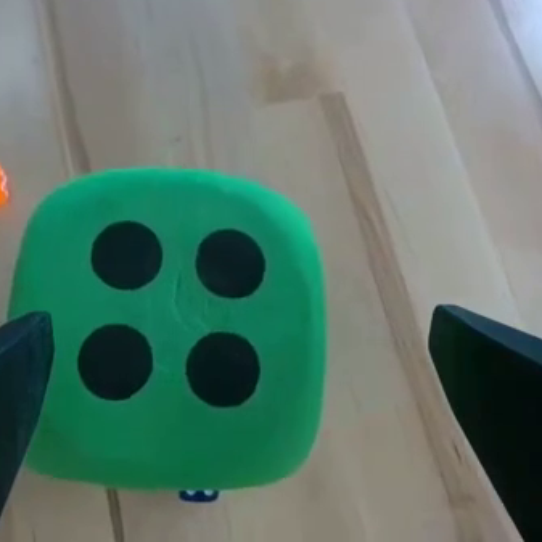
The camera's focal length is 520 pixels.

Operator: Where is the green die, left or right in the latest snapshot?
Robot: left
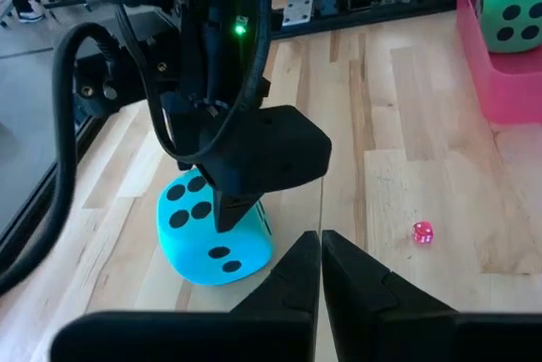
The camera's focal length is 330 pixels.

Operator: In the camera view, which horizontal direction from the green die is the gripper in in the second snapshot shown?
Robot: left
